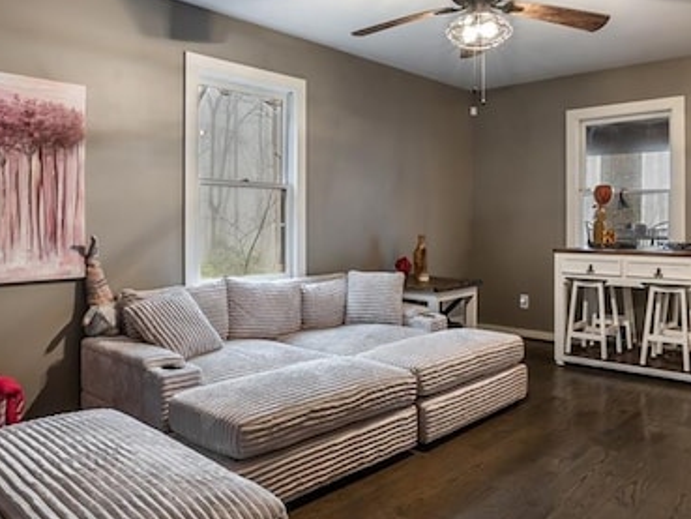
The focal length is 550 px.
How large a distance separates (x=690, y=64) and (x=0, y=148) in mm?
5004

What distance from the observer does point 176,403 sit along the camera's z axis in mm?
2440

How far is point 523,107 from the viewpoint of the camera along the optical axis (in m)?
5.45

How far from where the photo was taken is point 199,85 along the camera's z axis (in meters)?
3.60

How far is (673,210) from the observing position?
464 cm

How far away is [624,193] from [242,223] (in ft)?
11.3

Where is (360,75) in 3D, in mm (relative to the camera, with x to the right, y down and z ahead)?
(131, -1577, 4649)

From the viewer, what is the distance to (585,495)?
2424mm

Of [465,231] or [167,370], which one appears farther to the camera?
[465,231]

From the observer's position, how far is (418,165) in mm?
5268

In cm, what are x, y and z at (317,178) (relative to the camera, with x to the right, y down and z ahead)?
(-22, -65, 436)

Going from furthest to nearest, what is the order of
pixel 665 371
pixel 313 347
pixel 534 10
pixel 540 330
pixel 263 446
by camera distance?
pixel 540 330 > pixel 665 371 > pixel 313 347 > pixel 534 10 > pixel 263 446

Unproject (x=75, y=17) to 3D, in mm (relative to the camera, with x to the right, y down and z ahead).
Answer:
(-1481, -1335, 3023)

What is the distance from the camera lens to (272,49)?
397 cm

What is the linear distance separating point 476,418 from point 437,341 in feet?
1.59

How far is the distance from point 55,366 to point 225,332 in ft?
3.05

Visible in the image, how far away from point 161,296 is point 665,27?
3830 mm

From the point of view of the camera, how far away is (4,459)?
1684mm

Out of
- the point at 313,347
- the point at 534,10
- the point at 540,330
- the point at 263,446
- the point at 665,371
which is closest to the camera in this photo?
the point at 263,446

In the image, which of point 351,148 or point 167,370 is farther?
point 351,148

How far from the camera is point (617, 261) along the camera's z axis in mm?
4264

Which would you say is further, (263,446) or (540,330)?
(540,330)

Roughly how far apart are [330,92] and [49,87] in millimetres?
2114
